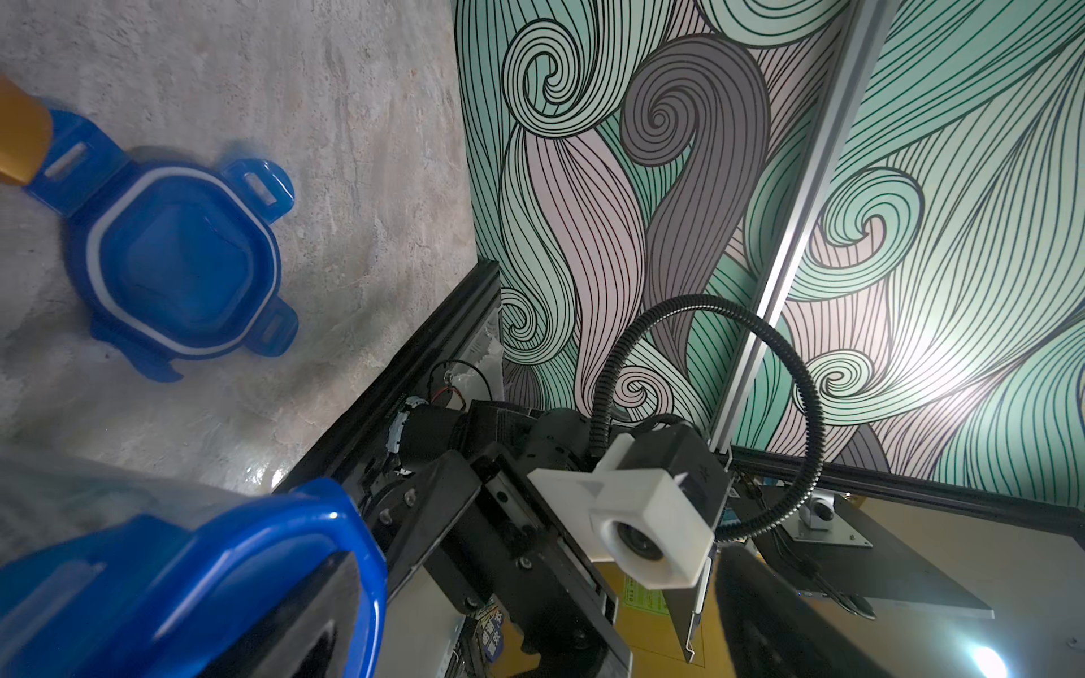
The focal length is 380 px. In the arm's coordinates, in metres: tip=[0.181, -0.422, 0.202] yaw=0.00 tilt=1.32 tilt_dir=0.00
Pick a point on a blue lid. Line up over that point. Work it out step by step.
Blue lid: pixel (175, 269)
Spot straight below the gripper: (14, 432)
Error right in the picture ≈ 0.067 m
Error up in the picture ≈ 0.038 m
Picture right, in the arm's axes = (cos(yaw), sin(yaw)) = (cos(0.00), sin(0.00)) = (1.000, 0.000)
Picture up, in the arm's axes = (-sin(yaw), cos(yaw)) = (0.000, 1.000)
Move = error right × picture right + error up × picture up = 0.067 × (1.000, 0.000) + 0.038 × (0.000, 1.000) = (0.067, 0.038) m
New position = tip + move = (0.181, -0.422) + (0.067, 0.038) = (0.248, -0.384) m
Distance to move = √(0.067² + 0.038²) = 0.077 m
Lined up before moving (within 0.02 m)? 0.077 ≥ 0.02, so no
